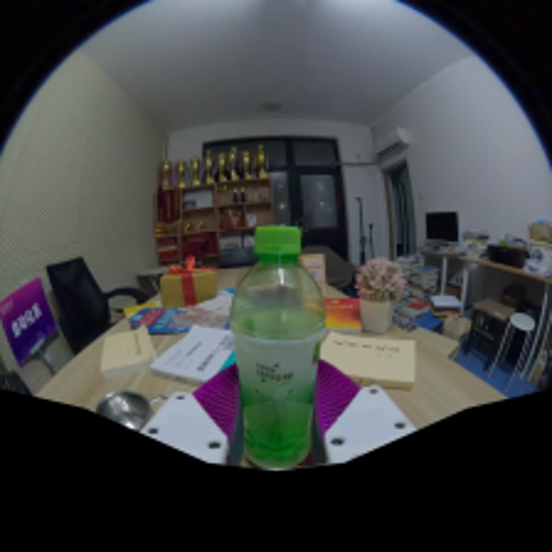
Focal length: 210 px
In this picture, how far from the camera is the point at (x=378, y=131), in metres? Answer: 2.82 metres
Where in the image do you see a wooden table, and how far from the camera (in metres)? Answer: (x=425, y=378), 0.20 metres
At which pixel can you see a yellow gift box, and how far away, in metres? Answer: (x=188, y=284), 0.60 metres
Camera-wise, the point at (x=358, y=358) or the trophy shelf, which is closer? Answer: the point at (x=358, y=358)
